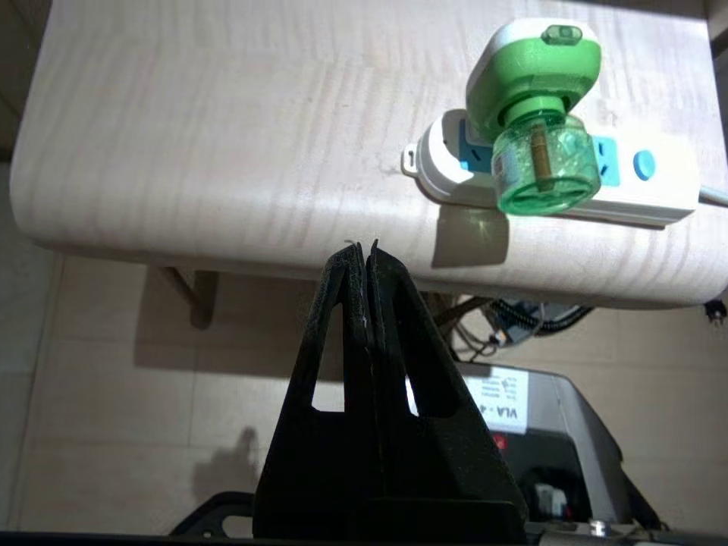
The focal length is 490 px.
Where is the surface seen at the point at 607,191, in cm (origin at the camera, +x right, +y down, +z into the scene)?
(14.3, -4.8, 30.5)

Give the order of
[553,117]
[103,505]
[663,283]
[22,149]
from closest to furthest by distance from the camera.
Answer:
[553,117]
[22,149]
[663,283]
[103,505]

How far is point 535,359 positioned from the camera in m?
1.128

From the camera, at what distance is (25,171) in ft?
0.914

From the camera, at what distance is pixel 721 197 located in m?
0.344

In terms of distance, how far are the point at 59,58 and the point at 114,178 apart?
0.092m

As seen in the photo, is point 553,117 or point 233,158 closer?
point 553,117

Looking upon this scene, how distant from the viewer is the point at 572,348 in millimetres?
1141

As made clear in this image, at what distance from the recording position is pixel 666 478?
1136mm

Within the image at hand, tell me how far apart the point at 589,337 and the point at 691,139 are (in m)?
0.870

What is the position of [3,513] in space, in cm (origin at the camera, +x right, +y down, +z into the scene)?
(-78.3, 52.4, 98.6)

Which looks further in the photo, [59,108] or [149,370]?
[149,370]

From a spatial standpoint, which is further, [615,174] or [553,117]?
[615,174]

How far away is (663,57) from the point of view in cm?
37.8

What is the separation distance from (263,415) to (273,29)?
35.89 inches

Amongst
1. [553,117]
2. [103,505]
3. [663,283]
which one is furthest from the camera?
[103,505]

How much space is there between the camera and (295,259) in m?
0.319

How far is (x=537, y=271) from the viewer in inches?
13.18

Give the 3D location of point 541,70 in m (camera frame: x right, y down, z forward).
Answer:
(0.078, -0.090, 0.226)

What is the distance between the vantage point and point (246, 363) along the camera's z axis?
3.605ft

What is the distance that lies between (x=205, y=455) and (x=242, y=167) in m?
0.927

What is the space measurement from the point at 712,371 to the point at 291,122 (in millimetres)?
1242

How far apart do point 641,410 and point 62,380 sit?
4.264 ft
